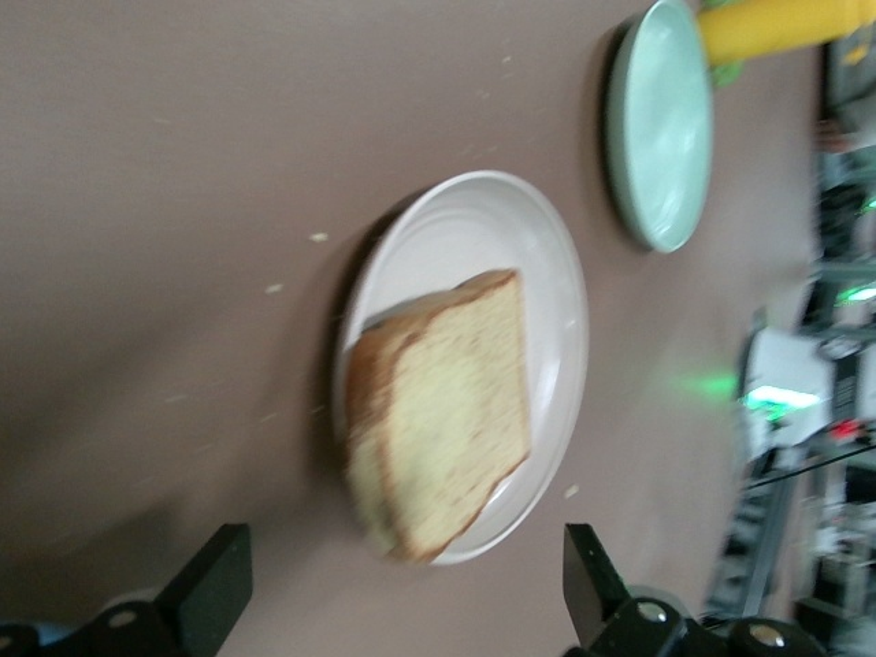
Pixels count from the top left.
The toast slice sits 0.078 metres from the gripper's fingertips.
